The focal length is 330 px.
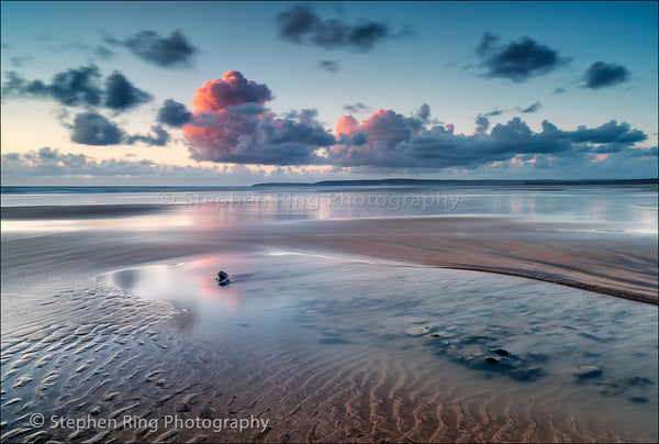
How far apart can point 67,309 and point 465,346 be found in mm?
7409

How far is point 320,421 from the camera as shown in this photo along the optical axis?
11.4 feet

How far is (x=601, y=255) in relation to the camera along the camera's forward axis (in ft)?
36.4

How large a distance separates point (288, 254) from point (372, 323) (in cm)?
650

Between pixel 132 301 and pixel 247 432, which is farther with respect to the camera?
pixel 132 301

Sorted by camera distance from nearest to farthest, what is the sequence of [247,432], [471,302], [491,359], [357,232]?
[247,432], [491,359], [471,302], [357,232]

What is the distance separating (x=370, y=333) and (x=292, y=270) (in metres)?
4.44

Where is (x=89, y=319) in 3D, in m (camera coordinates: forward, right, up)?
(6.00, -4.42, -1.79)

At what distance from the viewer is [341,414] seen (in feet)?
11.7

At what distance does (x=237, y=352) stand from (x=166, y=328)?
5.51 ft

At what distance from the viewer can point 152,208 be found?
1371 inches

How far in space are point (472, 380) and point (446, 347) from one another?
79cm

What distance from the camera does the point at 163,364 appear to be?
4.52 meters

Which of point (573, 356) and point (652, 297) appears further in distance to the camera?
point (652, 297)

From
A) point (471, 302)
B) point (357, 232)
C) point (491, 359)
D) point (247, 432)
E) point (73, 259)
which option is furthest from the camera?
point (357, 232)

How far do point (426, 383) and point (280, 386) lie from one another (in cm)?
184

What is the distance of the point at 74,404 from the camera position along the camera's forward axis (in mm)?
3668

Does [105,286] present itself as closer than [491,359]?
No

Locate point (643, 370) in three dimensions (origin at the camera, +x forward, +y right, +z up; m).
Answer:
(4.41, 4.24, -2.01)

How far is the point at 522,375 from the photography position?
168 inches

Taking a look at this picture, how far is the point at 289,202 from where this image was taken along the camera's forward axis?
42.7 metres

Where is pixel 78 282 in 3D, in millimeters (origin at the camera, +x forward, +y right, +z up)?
(8203, -6318, -1535)

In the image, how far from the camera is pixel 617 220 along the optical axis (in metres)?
19.7
